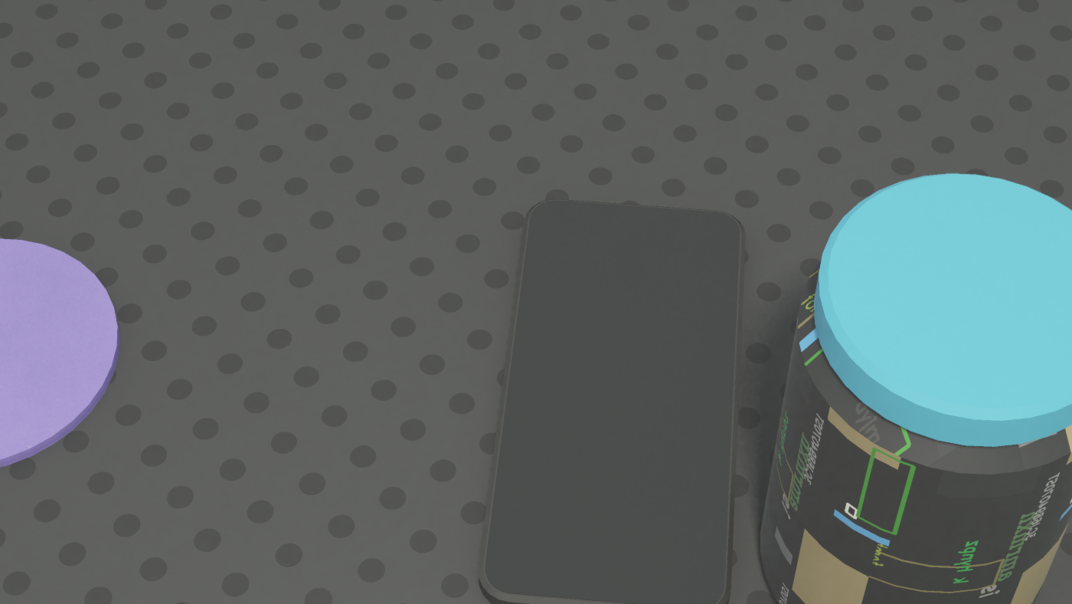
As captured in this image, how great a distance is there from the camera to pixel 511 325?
2.018ft

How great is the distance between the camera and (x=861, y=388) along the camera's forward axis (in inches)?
18.02

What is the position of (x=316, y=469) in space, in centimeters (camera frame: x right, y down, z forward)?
(-6.7, 5.1, 59.1)

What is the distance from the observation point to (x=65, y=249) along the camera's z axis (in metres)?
0.644

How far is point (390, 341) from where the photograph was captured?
0.620 metres

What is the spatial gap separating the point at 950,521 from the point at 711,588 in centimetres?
10.1

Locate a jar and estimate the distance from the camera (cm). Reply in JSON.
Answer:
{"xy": [928, 402], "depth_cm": 44.6}

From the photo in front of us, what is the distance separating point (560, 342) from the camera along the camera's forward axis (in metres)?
0.609

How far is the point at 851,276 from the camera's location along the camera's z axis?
467 mm

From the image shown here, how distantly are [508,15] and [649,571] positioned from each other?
0.790 feet

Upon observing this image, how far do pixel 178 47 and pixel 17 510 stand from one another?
197 millimetres

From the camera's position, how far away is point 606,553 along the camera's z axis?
1.848 feet

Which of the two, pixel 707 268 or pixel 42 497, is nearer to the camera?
pixel 42 497

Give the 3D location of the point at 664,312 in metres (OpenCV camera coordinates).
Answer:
(0.041, 0.003, 0.616)

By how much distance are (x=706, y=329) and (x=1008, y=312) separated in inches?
6.42

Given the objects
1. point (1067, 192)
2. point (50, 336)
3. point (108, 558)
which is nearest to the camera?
point (108, 558)

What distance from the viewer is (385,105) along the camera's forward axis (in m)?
0.683

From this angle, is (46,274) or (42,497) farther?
(46,274)
